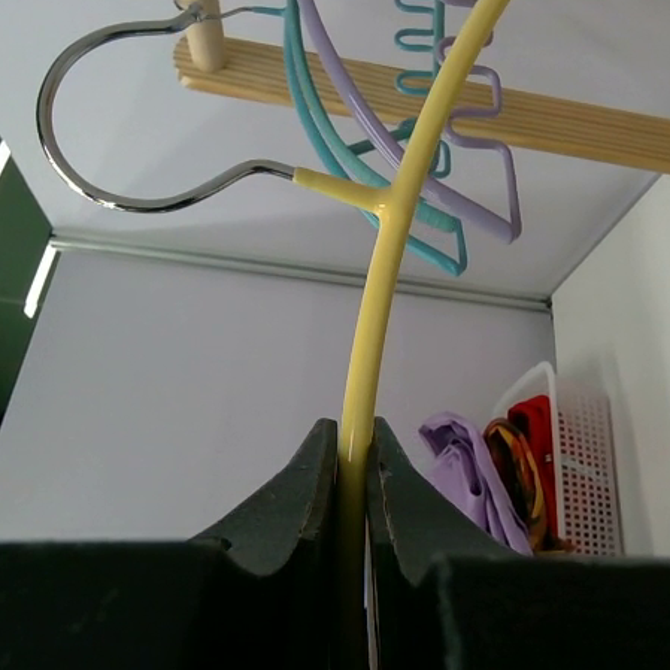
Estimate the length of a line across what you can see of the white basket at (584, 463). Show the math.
Real size ≈ 25.1 cm
Edge pixels: (530, 371), (620, 534)
Apparent size = √((620 - 530)² + (534 - 371)²) = 186 px
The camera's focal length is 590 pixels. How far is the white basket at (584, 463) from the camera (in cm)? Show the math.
Distance from the camera = focal length × real size / apparent size = 590 × 25.1 / 186 = 79.6 cm
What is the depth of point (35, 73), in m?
0.731
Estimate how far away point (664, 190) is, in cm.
77.4
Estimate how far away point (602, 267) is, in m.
0.925
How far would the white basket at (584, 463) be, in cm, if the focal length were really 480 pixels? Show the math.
Distance from the camera = focal length × real size / apparent size = 480 × 25.1 / 186 = 64.8 cm
